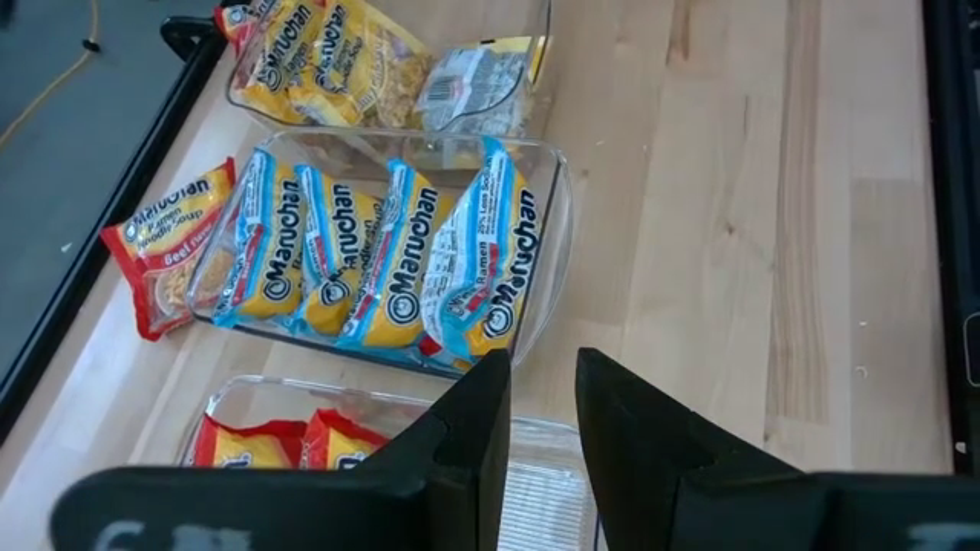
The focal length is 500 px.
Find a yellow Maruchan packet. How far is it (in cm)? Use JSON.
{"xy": [383, 326], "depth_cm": 30.3}
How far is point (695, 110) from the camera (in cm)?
41.0
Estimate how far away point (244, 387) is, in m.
0.414
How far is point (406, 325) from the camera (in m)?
0.307
